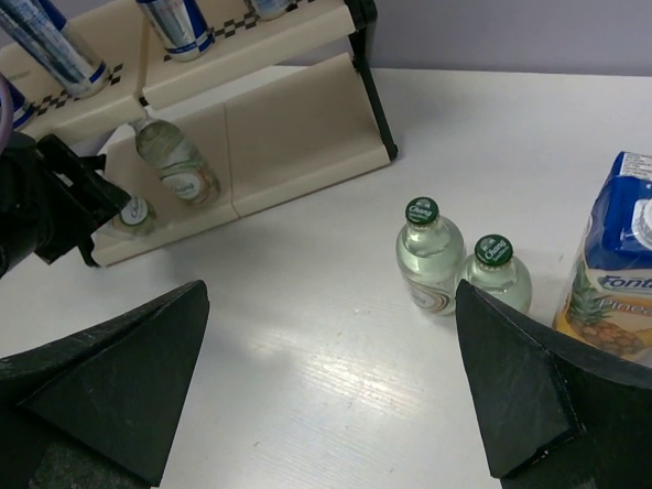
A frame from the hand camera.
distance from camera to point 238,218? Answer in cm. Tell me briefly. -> Around 63.4 centimetres.
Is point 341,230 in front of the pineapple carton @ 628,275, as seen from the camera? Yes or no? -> No
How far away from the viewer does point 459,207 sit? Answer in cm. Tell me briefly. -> Depth: 53.1 centimetres.
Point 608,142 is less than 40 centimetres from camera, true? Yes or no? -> No
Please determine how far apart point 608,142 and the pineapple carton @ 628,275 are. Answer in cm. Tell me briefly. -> Just about 34.5 centimetres.
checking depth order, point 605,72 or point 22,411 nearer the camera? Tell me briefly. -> Should be point 22,411.
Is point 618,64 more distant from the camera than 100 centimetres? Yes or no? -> No
